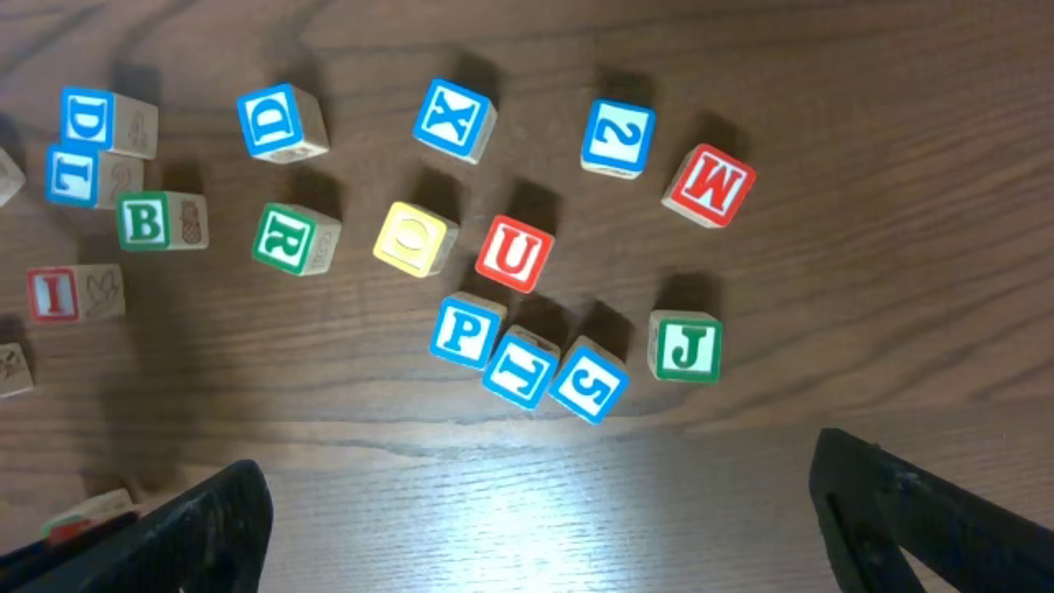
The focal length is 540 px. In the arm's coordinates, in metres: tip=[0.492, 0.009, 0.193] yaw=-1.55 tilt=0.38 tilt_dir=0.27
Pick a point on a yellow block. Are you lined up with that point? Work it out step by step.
Yellow block: at (419, 233)
Spot straight below the gripper: (560, 337)
Gap right in the picture ≈ -0.069 m
Gap up in the picture ≈ 0.054 m
Picture right, in the arm's axes = (cos(yaw), sin(yaw)) = (cos(-1.55), sin(-1.55)) = (0.021, -1.000)
Picture up, in the arm's axes = (-sin(yaw), cos(yaw)) = (1.000, 0.021)
Move = gap right * picture right + gap up * picture up = -0.069 * (0.021, -1.000) + 0.054 * (1.000, 0.021) = (0.053, 0.070) m
Target = tip + move = (0.492, 0.009) + (0.053, 0.070) = (0.545, 0.079) m
Length of the move = sqrt(0.053^2 + 0.070^2) = 0.088 m
Lined up (within 0.02 m)? 0.088 >= 0.02, so no
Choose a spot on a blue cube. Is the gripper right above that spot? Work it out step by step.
Blue cube: at (458, 114)
Spot straight below the gripper: (560, 337)
Gap right in the picture ≈ -0.049 m
Gap up in the picture ≈ 0.111 m
Picture right, in the arm's axes = (cos(yaw), sin(yaw)) = (cos(-1.55), sin(-1.55)) = (0.021, -1.000)
Picture up, in the arm's axes = (-sin(yaw), cos(yaw)) = (1.000, 0.021)
Move = gap right * picture right + gap up * picture up = -0.049 * (0.021, -1.000) + 0.111 * (1.000, 0.021) = (0.110, 0.051) m
Target = tip + move = (0.492, 0.009) + (0.110, 0.051) = (0.602, 0.060) m
Length of the move = sqrt(0.110^2 + 0.051^2) = 0.121 m
Lined up (within 0.02 m)? 0.121 >= 0.02, so no
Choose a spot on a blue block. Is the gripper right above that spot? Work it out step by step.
Blue block: at (620, 129)
Spot straight below the gripper: (560, 337)
Gap right in the picture ≈ 0.028 m
Gap up in the picture ≈ 0.102 m
Picture right, in the arm's axes = (cos(yaw), sin(yaw)) = (cos(-1.55), sin(-1.55)) = (0.021, -1.000)
Picture up, in the arm's axes = (-sin(yaw), cos(yaw)) = (1.000, 0.021)
Move = gap right * picture right + gap up * picture up = 0.028 * (0.021, -1.000) + 0.102 * (1.000, 0.021) = (0.103, -0.026) m
Target = tip + move = (0.492, 0.009) + (0.103, -0.026) = (0.595, -0.017) m
Length of the move = sqrt(0.103^2 + (-0.026)^2) = 0.106 m
Lined up (within 0.02 m)? 0.106 >= 0.02, so no
